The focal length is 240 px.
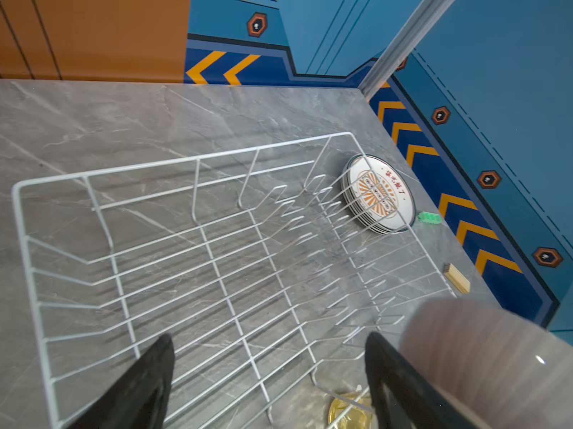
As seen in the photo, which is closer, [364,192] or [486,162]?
[364,192]

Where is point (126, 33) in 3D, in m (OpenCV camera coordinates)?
(-0.260, -0.276, 0.370)

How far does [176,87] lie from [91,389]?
457 mm

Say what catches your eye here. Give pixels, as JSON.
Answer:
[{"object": "dish rack", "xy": [196, 158]}]

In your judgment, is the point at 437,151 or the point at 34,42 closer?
the point at 34,42

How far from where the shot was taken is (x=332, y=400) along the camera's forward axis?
34.8 centimetres

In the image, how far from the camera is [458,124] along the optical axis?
655 mm

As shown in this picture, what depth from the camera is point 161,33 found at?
396mm

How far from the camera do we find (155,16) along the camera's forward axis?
371mm

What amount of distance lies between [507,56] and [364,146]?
0.33 m

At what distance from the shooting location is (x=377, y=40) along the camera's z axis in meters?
0.67

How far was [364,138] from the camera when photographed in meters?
0.67

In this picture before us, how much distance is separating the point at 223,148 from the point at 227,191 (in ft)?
0.29

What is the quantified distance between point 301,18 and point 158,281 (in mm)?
544

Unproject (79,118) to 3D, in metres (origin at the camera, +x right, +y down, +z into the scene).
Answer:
(-0.318, -0.138, 0.346)

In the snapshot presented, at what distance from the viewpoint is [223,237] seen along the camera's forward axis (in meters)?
0.37

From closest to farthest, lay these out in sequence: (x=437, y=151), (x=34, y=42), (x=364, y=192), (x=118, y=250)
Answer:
(x=118, y=250)
(x=34, y=42)
(x=364, y=192)
(x=437, y=151)

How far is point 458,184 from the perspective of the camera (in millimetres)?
685
